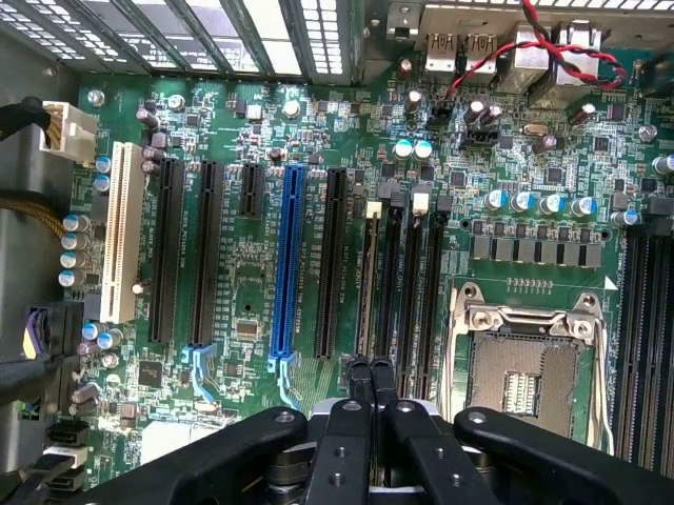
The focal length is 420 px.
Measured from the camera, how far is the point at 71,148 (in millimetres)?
190

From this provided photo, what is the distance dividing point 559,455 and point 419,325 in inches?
4.45

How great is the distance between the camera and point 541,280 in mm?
197

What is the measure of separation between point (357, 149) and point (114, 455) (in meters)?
0.196

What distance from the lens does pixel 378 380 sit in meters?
0.138

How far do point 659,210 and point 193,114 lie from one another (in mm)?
226

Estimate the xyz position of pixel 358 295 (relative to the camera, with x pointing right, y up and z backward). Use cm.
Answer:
(1.1, -1.8, -20.1)

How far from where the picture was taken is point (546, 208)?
7.56 inches

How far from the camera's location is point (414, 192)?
19.1 centimetres

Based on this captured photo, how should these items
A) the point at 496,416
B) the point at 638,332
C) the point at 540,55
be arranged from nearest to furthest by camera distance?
1. the point at 496,416
2. the point at 540,55
3. the point at 638,332

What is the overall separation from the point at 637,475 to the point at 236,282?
0.168 meters

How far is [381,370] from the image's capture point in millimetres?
146

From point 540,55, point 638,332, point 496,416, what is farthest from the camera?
point 638,332

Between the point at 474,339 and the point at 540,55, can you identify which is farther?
the point at 474,339

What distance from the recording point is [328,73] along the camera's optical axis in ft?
0.623

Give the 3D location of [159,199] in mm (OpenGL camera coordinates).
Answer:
(-84, 28, -196)

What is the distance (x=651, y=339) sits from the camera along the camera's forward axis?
0.620ft

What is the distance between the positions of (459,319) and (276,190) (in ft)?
0.355

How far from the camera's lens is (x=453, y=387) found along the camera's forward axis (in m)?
0.198

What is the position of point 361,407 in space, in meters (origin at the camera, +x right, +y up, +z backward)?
(0.007, -0.041, -0.114)

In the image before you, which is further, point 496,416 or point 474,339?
point 474,339

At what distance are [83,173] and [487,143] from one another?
0.198 m

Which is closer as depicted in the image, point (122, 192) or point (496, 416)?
point (496, 416)
